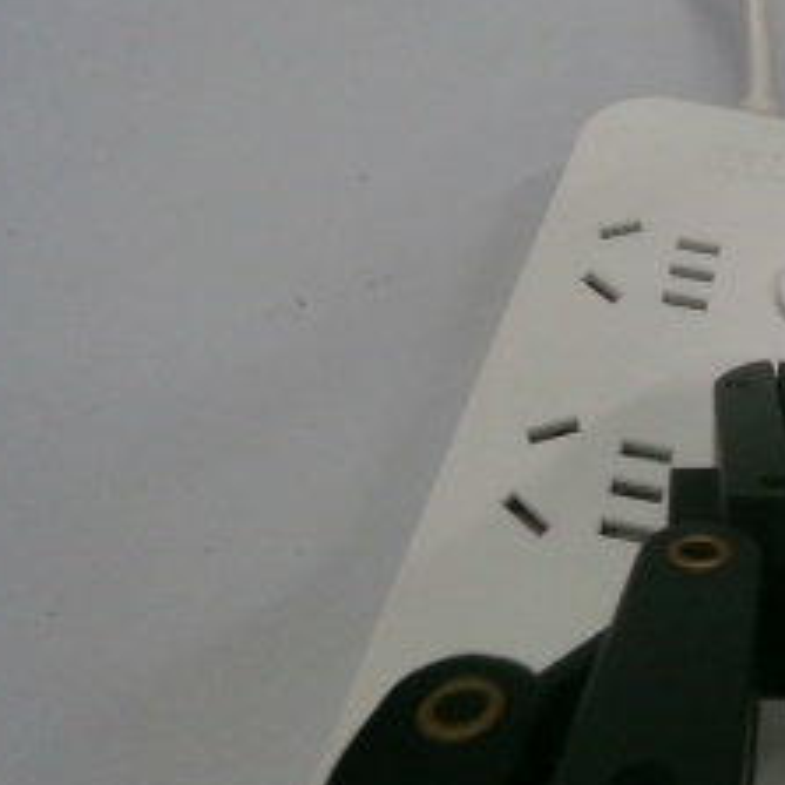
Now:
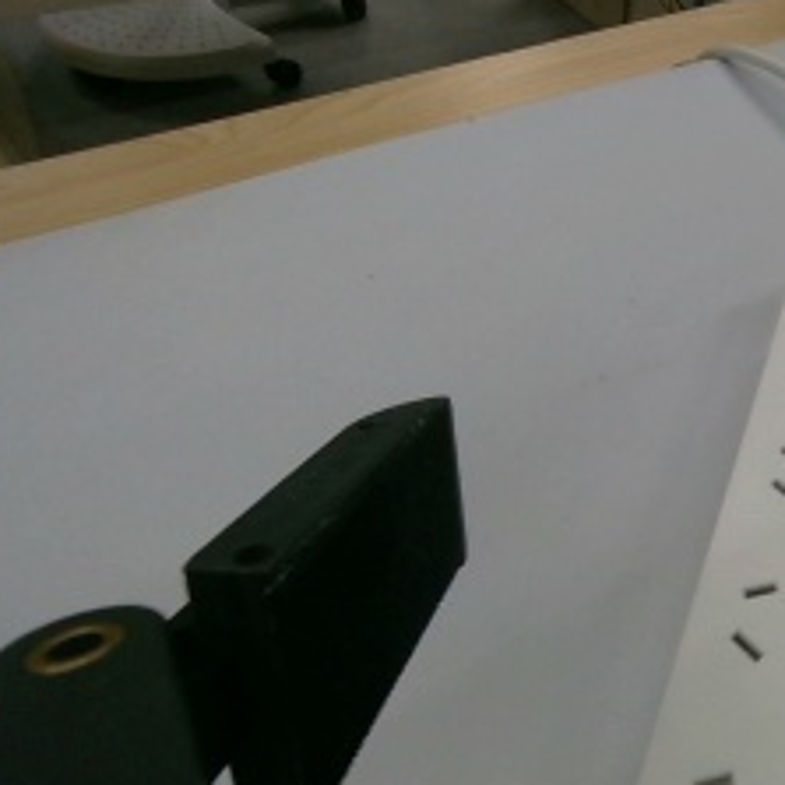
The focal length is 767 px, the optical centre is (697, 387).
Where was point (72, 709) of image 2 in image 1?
on the gripper
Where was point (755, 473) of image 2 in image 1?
[475, 484]
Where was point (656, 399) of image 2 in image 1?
[386, 332]
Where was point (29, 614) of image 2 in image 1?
out of view
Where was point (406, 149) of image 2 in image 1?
out of view
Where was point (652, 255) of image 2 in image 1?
[407, 103]
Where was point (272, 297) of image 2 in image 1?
out of view
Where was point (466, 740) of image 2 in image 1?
out of view
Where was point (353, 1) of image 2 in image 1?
out of view
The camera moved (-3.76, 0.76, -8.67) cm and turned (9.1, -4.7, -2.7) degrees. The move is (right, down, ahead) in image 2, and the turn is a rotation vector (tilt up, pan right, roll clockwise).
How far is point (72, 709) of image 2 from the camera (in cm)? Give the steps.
In image 1: it moves with the camera, so can't triangulate
Estimated depth ≈ 5.5 cm
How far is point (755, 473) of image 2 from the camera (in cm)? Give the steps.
In image 1: (475, 484)
Lens distortion: small
Without the rotation = (475, 484) rotated by (-9.1, 4.7, 2.7) degrees = (529, 599)
Shift in x = 529 - 755 = -226 px
Pixels from centre = 529 - 697 = -168 px
Depth = (focal length * move right - pixels from centre * move ahead) / shift = (767 * (-3.76) - (-168) * (-8.67)) / (-226) = (-2883.92 - 1456.56) / (-226) = -4340.48 / (-226) = 19.2 cm
